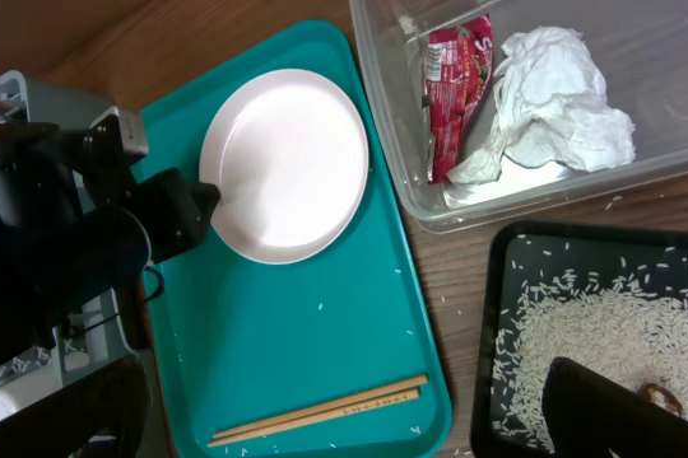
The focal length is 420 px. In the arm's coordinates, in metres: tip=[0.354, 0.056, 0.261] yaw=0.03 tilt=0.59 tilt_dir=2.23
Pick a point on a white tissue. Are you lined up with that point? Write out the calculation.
White tissue: pixel (556, 125)
Where the gripper would land: (465, 281)
Gap right in the image ≈ 0.068 m
Gap up in the image ≈ 0.116 m
Image right, in the arm's axes = (cos(yaw), sin(yaw)) = (cos(0.03), sin(0.03)) = (1.000, 0.030)
Image up, in the arm's axes = (-sin(yaw), cos(yaw)) = (-0.030, 1.000)
Move = gap right × image right + gap up × image up = 0.068 × (1.000, 0.030) + 0.116 × (-0.030, 1.000) = (0.065, 0.118) m
New position = tip + move = (0.354, 0.056) + (0.065, 0.118) = (0.419, 0.174) m
Distance to move = √(0.065² + 0.118²) = 0.135 m
Lined up (within 0.02 m)? 0.135 ≥ 0.02, so no
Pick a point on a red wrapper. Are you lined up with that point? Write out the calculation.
Red wrapper: pixel (459, 45)
Where the gripper would land: (465, 281)
Gap right in the image ≈ 0.000 m
Gap up in the image ≈ 0.190 m
Image right, in the arm's axes = (cos(yaw), sin(yaw)) = (cos(0.03), sin(0.03)) = (1.000, 0.030)
Image up, in the arm's axes = (-sin(yaw), cos(yaw)) = (-0.030, 1.000)
Move = gap right × image right + gap up × image up = 0.000 × (1.000, 0.030) + 0.190 × (-0.030, 1.000) = (-0.006, 0.190) m
New position = tip + move = (0.354, 0.056) + (-0.006, 0.190) = (0.348, 0.246) m
Distance to move = √((-0.006)² + 0.190²) = 0.190 m
Lined up (within 0.02 m)? 0.190 ≥ 0.02, so no
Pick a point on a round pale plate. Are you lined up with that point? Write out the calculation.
Round pale plate: pixel (284, 154)
Where the gripper would land: (465, 281)
Gap right in the image ≈ -0.173 m
Gap up in the image ≈ 0.119 m
Image right, in the arm's axes = (cos(yaw), sin(yaw)) = (cos(0.03), sin(0.03)) = (1.000, 0.030)
Image up, in the arm's axes = (-sin(yaw), cos(yaw)) = (-0.030, 1.000)
Move = gap right × image right + gap up × image up = -0.173 × (1.000, 0.030) + 0.119 × (-0.030, 1.000) = (-0.177, 0.114) m
New position = tip + move = (0.354, 0.056) + (-0.177, 0.114) = (0.177, 0.170) m
Distance to move = √((-0.177)² + 0.114²) = 0.211 m
Lined up (within 0.02 m)? 0.211 ≥ 0.02, so no
